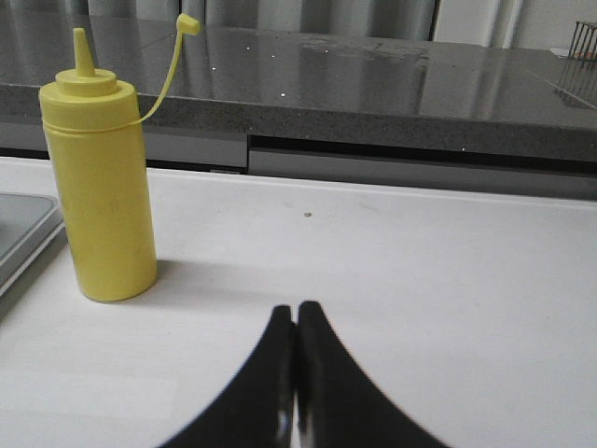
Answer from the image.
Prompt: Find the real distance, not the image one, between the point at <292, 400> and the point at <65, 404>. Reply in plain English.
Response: Taking depth into account, the point at <292, 400> and the point at <65, 404> are 266 millimetres apart.

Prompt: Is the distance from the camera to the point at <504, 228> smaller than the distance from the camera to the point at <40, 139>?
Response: yes

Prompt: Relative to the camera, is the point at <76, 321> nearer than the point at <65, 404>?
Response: no

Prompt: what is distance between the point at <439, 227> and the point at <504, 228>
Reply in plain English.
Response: The vector from the point at <439, 227> to the point at <504, 228> has a length of 73 millimetres.

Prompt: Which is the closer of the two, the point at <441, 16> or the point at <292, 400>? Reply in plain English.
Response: The nearer to the camera, of the point at <441, 16> and the point at <292, 400>, is the point at <292, 400>.

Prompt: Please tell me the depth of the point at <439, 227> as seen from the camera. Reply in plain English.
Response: The camera sees the point at <439, 227> at a depth of 504 millimetres.

